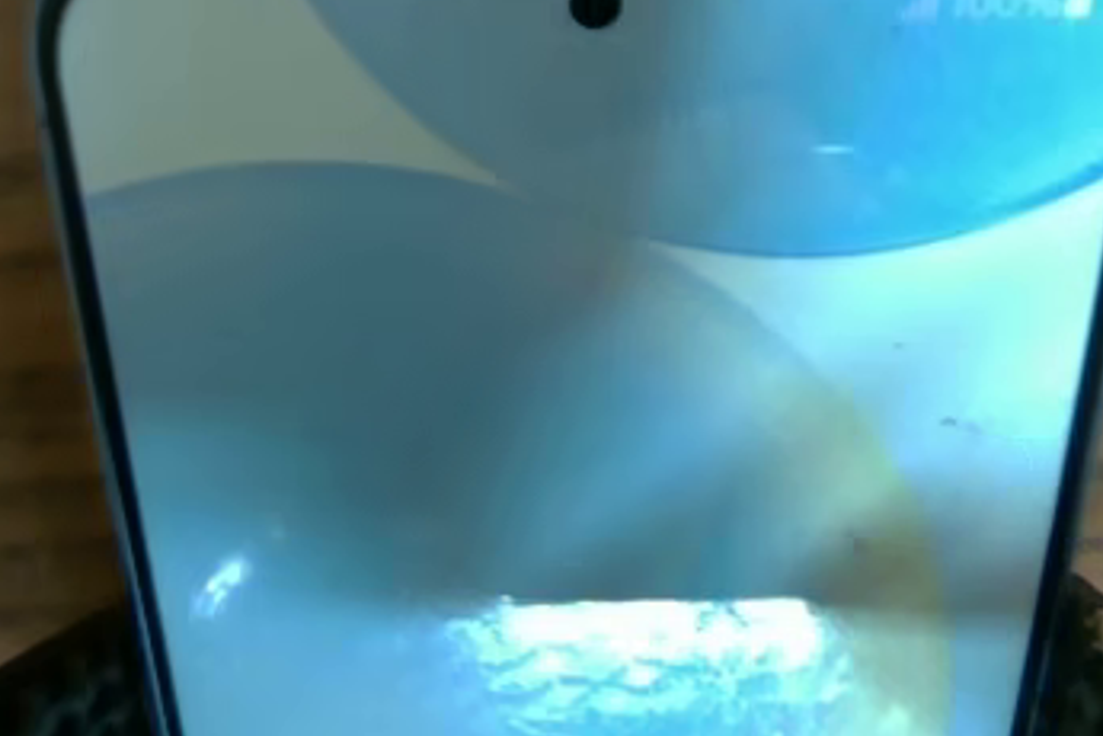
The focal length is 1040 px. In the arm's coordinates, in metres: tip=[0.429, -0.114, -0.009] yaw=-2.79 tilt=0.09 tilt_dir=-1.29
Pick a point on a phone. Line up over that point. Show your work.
Phone: pixel (599, 219)
Where the gripper would land: (539, 665)
Offset right in the picture ≈ 0.004 m
Offset up in the picture ≈ 0.045 m
Picture right, in the arm's axes = (cos(yaw), sin(yaw)) = (cos(-2.79), sin(-2.79)) = (-0.939, -0.344)
Picture up, in the arm's axes = (-sin(yaw), cos(yaw)) = (0.344, -0.939)
Move = offset right · picture right + offset up · picture up = 0.004 · (-0.939, -0.344) + 0.045 · (0.344, -0.939) = (0.012, -0.044) m
Target = tip + move = (0.429, -0.114) + (0.012, -0.044) = (0.441, -0.158) m
Distance to move = √(0.012² + (-0.044)²) = 0.046 m
Lined up already (within 0.02 m)? 0.046 ≥ 0.02, so no
